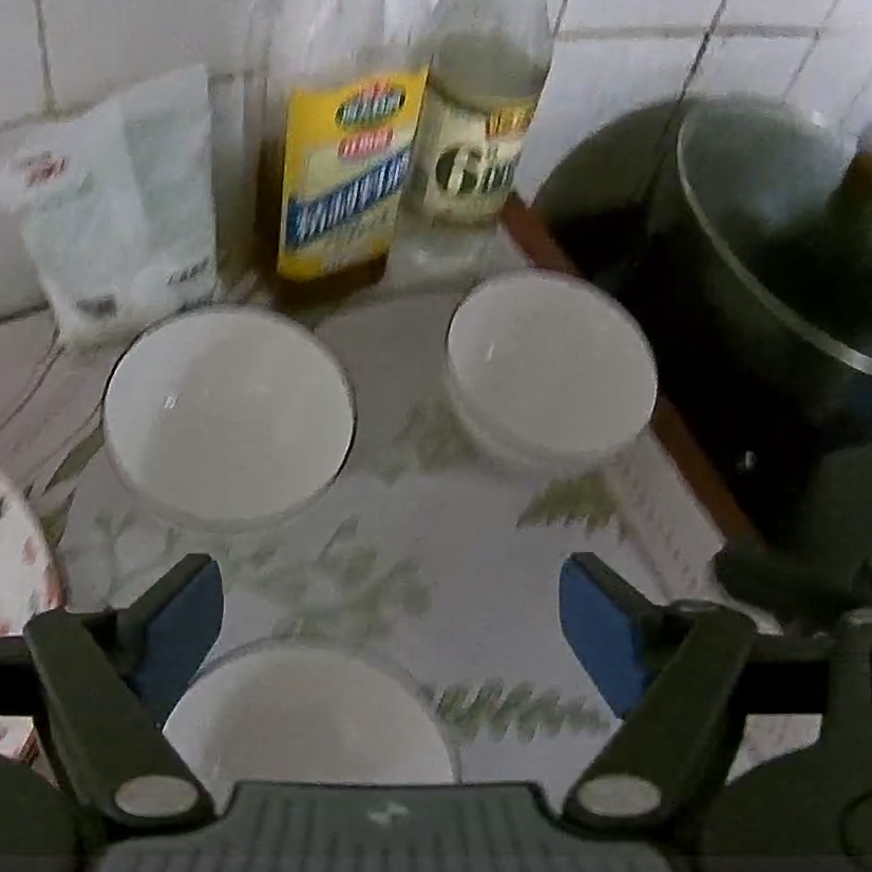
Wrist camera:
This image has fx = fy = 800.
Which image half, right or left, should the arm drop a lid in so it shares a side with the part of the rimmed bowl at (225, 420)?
left
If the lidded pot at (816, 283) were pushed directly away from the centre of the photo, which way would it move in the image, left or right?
right
